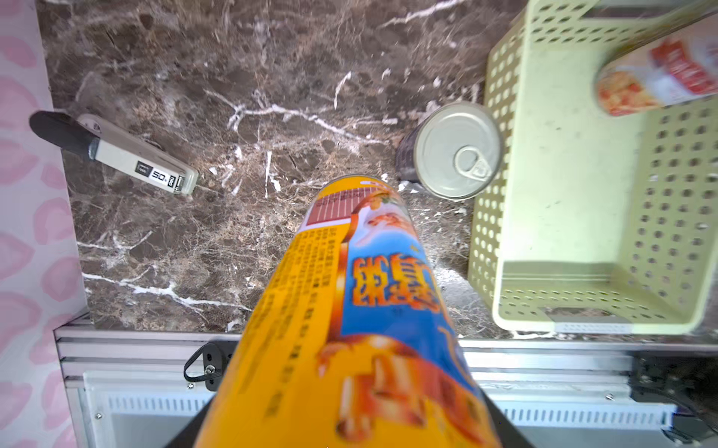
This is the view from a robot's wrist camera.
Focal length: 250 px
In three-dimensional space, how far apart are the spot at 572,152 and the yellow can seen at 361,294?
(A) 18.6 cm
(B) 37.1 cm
B
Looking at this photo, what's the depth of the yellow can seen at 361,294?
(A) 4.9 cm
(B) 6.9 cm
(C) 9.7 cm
B
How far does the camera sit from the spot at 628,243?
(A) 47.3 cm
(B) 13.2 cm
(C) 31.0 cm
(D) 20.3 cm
C
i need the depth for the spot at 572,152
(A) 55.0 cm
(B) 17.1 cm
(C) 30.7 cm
C
